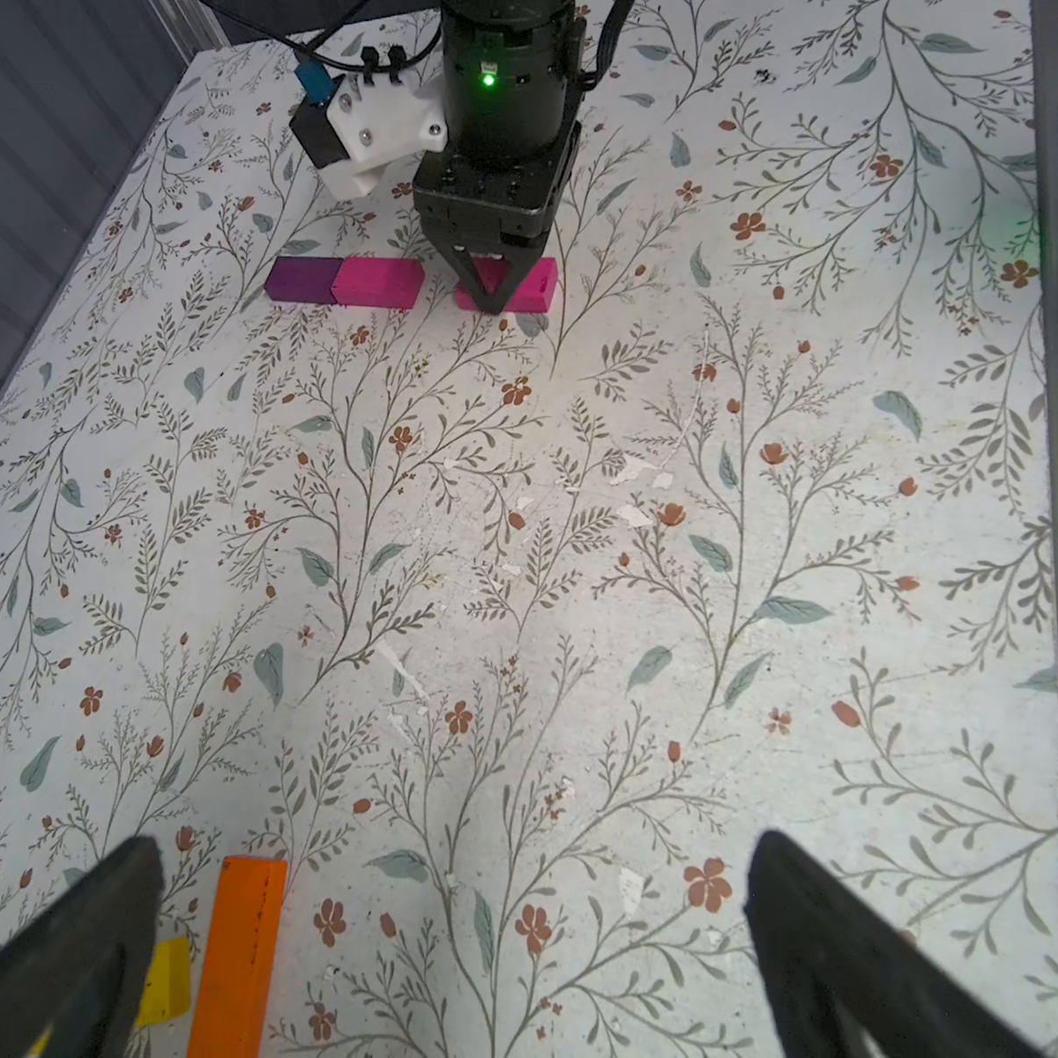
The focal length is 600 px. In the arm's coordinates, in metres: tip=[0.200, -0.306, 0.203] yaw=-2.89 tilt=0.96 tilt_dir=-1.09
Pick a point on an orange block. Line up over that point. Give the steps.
Orange block: at (239, 952)
Going straight down, the gripper lands at: (584, 844)
Gap right in the image ~ -0.156 m
Gap up in the image ~ -0.041 m
Image right, in the arm's axes = (cos(yaw), sin(yaw)) = (cos(-2.89), sin(-2.89)) = (-0.969, -0.249)
Image up, in the arm's axes = (-sin(yaw), cos(yaw)) = (0.249, -0.969)
Move = gap right * image right + gap up * image up = -0.156 * (-0.969, -0.249) + (-0.041) * (0.249, -0.969) = (0.141, 0.079) m
New position = tip + move = (0.200, -0.306) + (0.141, 0.079) = (0.341, -0.227) m
Length of the move = sqrt(0.141**2 + 0.079**2) = 0.162 m
Lined up before moving (within 0.02 m)? 0.162 >= 0.02, so no
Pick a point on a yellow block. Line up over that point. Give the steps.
Yellow block: at (167, 979)
Going straight down, the gripper lands at: (584, 844)
Gap right in the image ~ -0.193 m
Gap up in the image ~ -0.054 m
Image right, in the arm's axes = (cos(yaw), sin(yaw)) = (cos(-2.89), sin(-2.89)) = (-0.969, -0.249)
Image up, in the arm's axes = (-sin(yaw), cos(yaw)) = (0.249, -0.969)
Move = gap right * image right + gap up * image up = -0.193 * (-0.969, -0.249) + (-0.054) * (0.249, -0.969) = (0.174, 0.100) m
New position = tip + move = (0.200, -0.306) + (0.174, 0.100) = (0.374, -0.206) m
Length of the move = sqrt(0.174**2 + 0.100**2) = 0.201 m
Lined up before moving (within 0.02 m)? 0.201 >= 0.02, so no
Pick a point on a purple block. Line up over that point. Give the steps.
Purple block: at (303, 278)
Going straight down, the gripper lands at: (584, 844)
Gap right in the image ~ -0.161 m
Gap up in the image ~ 0.339 m
Image right, in the arm's axes = (cos(yaw), sin(yaw)) = (cos(-2.89), sin(-2.89)) = (-0.969, -0.249)
Image up, in the arm's axes = (-sin(yaw), cos(yaw)) = (0.249, -0.969)
Move = gap right * image right + gap up * image up = -0.161 * (-0.969, -0.249) + 0.339 * (0.249, -0.969) = (0.240, -0.288) m
New position = tip + move = (0.200, -0.306) + (0.240, -0.288) = (0.440, -0.594) m
Length of the move = sqrt(0.240**2 + (-0.288)**2) = 0.375 m
Lined up before moving (within 0.02 m)? 0.375 >= 0.02, so no
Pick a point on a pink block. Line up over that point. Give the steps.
Pink block: at (377, 282)
Going straight down, the gripper lands at: (584, 844)
Gap right in the image ~ -0.102 m
Gap up in the image ~ 0.316 m
Image right, in the arm's axes = (cos(yaw), sin(yaw)) = (cos(-2.89), sin(-2.89)) = (-0.969, -0.249)
Image up, in the arm's axes = (-sin(yaw), cos(yaw)) = (0.249, -0.969)
Move = gap right * image right + gap up * image up = -0.102 * (-0.969, -0.249) + 0.316 * (0.249, -0.969) = (0.178, -0.281) m
New position = tip + move = (0.200, -0.306) + (0.178, -0.281) = (0.378, -0.587) m
Length of the move = sqrt(0.178**2 + (-0.281)**2) = 0.333 m
Lined up before moving (within 0.02 m)? 0.333 >= 0.02, so no
